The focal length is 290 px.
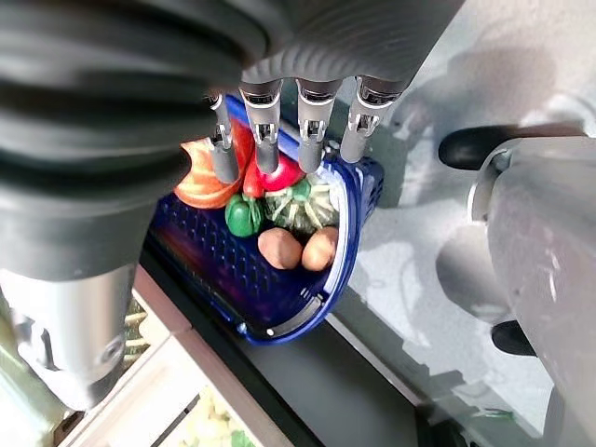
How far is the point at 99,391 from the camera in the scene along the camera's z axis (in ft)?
0.236

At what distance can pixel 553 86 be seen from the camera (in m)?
0.484

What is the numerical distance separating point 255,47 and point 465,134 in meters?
0.611

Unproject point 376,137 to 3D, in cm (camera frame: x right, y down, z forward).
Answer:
(20.3, -21.4, 64.4)

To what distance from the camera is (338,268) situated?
0.358 metres

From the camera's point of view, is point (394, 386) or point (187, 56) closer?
point (187, 56)

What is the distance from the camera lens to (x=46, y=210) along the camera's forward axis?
4.5 centimetres

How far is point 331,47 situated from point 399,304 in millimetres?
751

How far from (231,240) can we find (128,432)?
391 mm

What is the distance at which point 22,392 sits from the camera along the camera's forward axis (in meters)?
0.449

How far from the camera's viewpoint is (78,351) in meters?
0.060

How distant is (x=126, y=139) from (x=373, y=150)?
2.200 ft

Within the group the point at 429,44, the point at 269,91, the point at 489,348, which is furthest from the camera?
the point at 489,348

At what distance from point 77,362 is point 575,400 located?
17.4cm

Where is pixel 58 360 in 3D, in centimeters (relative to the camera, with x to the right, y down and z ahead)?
(-4.5, 2.5, 6.0)

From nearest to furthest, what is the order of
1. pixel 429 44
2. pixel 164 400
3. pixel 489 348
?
pixel 429 44 < pixel 164 400 < pixel 489 348

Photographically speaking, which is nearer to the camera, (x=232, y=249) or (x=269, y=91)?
(x=269, y=91)

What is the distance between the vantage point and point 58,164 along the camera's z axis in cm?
4.5

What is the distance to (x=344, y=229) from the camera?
0.335 metres

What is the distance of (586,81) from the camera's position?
0.463 meters

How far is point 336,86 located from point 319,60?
0.176 feet

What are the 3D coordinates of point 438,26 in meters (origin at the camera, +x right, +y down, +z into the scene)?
(0.041, -0.055, 0.079)

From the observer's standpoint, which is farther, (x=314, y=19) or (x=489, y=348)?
(x=489, y=348)
